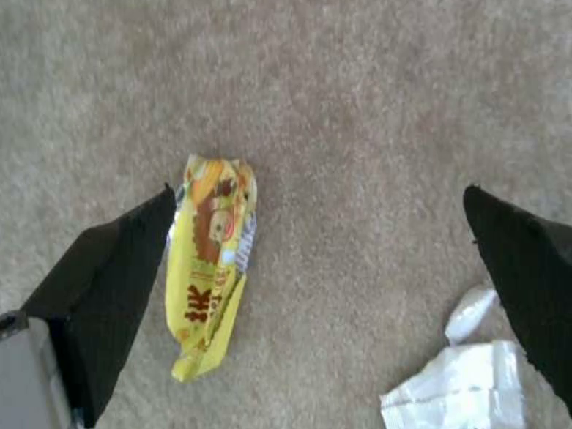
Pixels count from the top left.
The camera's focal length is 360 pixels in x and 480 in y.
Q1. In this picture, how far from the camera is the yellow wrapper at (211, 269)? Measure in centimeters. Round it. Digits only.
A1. 20

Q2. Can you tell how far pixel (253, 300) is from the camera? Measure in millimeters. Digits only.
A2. 253

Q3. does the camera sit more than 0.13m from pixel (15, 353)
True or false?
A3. False.

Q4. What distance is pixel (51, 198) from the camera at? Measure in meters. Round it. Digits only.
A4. 0.28

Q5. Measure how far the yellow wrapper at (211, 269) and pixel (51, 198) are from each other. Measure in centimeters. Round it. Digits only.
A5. 17

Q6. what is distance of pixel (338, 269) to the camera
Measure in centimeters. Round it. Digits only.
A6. 24

